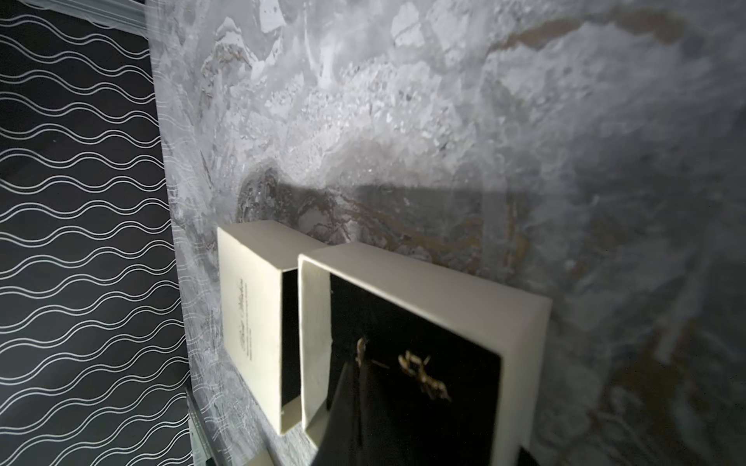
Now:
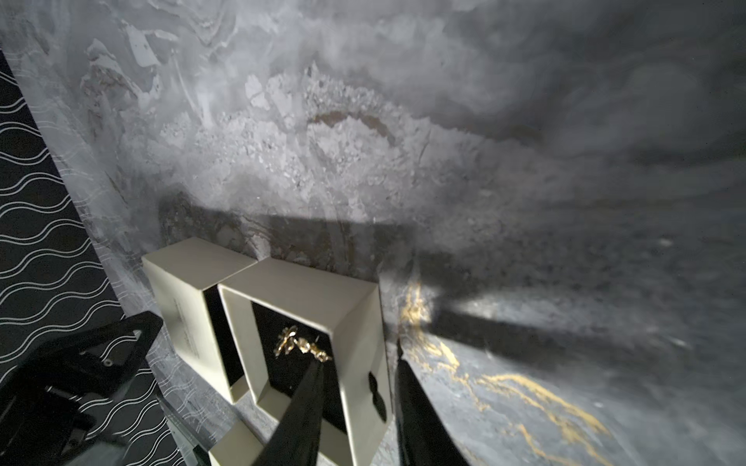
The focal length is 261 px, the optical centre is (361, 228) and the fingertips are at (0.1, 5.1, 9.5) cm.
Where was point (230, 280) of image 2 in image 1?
[314, 255]
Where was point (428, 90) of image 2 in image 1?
out of view
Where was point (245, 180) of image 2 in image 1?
[357, 148]
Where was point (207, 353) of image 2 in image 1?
[264, 357]
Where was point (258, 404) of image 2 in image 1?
[306, 433]
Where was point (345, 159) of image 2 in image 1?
[555, 97]
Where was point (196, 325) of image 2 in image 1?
[259, 316]
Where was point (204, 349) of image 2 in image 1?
[262, 350]
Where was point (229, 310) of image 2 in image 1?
[303, 293]
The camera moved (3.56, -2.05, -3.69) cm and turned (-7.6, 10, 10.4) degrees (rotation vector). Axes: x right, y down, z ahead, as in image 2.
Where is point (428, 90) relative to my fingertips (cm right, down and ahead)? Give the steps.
In image 1: out of view, so can't triangulate
Depth ≈ 7.9 cm
Right of the camera ≈ 2.0 cm
Down from the camera ≈ -3.9 cm
From the fingertips = (right, down, depth) - fingertips = (2.0, -3.9, 7.9) - (0.1, 5.1, 9.5) = (1.9, -9.0, -1.6) cm
Would the fingertips close on that exact spot? no
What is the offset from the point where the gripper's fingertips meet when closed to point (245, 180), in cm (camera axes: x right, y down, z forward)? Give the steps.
In image 1: (357, 148)
Lens distortion: small
With the camera's turn undone = (357, 148) rotated by (7.6, -10, -10.4) degrees = (291, 112)
Parallax in y = 112 - 180 = -68 px
Pixels from centre = 112 - 228 = -116 px
Depth = (focal length · move down - pixels from centre · move ahead) / parallax = (261 · (-2.05) - (-116) · (-3.69)) / (-68) = (-535.05 - 428.04) / (-68) = -963.09 / (-68) = 14.2 cm
Right of the camera ≈ -6.3 cm
Down from the camera ≈ -2.4 cm
From the fingertips = (right, down, depth) - fingertips = (-6.3, -2.4, 14.2) - (0.1, 5.1, 9.5) = (-6.4, -7.5, 4.7) cm
Would the fingertips close on that exact spot? no
